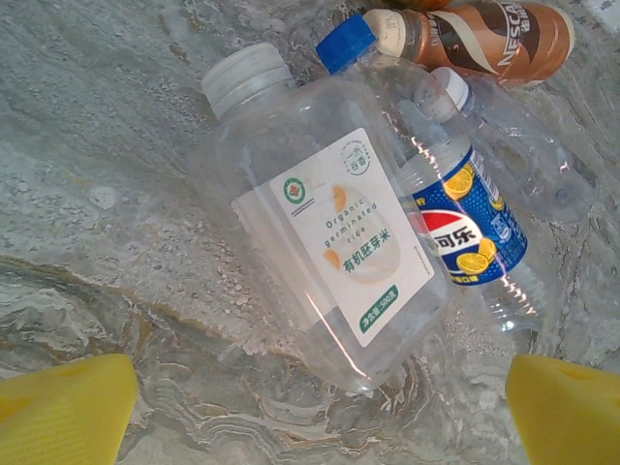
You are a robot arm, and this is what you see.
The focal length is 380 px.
Q: If a tool must reach the blue cap at (x=350, y=41) from the side facing the brown coffee bottle at (x=519, y=43), is that left or right, from the camera's view?
A: Right
Q: If this image were projected onto a thin translucent screen, which side of the blue cap at (x=350, y=41) would the brown coffee bottle at (x=519, y=43) seem to be on, left or right, to someone standing beside the projector?
A: Right
